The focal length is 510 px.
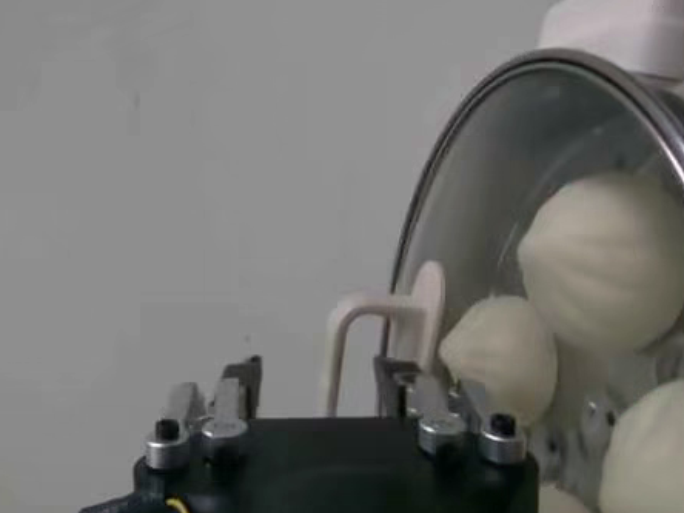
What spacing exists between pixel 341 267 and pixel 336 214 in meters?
0.055

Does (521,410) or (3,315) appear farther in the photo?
(3,315)

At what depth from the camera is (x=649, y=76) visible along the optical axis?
169mm

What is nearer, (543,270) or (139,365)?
(543,270)

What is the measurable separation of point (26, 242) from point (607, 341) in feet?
1.641

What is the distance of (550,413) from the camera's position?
288mm

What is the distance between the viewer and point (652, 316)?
0.218m

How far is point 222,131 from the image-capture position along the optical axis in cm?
49.6

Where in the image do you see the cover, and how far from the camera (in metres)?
(489, 181), 0.300 metres

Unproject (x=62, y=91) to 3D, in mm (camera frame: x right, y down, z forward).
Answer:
(-273, -161, 466)

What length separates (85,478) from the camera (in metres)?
0.517

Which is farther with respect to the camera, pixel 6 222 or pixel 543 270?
pixel 6 222

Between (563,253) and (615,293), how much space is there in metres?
0.025

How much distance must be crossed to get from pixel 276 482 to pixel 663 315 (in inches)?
6.76

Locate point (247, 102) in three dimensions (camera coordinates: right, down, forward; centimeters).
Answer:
(-9.5, -15.3, 49.6)

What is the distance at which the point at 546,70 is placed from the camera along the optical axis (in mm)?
194

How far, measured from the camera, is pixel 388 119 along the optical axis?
20.48 inches

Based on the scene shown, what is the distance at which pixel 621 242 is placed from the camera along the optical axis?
0.213 metres
